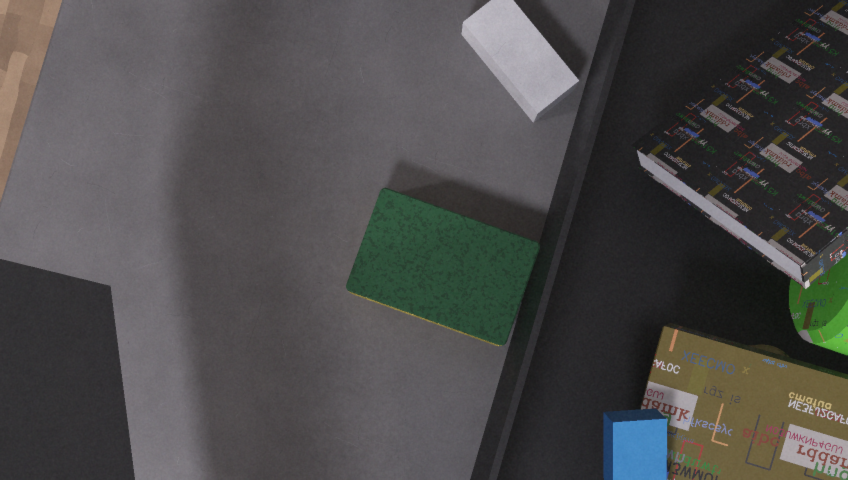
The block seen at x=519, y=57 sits 919 mm from the camera.
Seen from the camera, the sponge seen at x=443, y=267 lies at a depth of 900 mm.
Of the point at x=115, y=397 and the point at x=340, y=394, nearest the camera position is the point at x=115, y=397.
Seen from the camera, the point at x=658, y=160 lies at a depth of 855 mm.
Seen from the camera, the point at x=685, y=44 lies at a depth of 952 mm.
